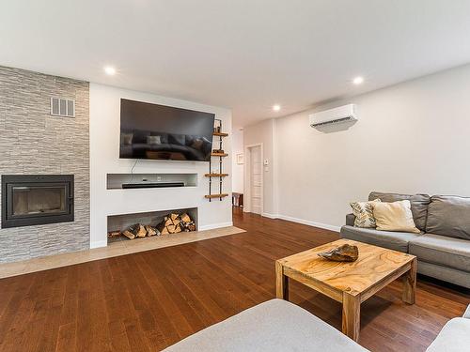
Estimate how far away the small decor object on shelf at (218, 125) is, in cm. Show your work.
Endpoints: (218, 118), (217, 133)
Physical size ≈ 30.7 cm
Size in the image = √((218 − 217)² + (133 − 118)²) = 15 px
Focal length ≈ 220 px
Depth = focal length × physical size / size in the image = 220 × 30.7 / 15 = 450.3 cm
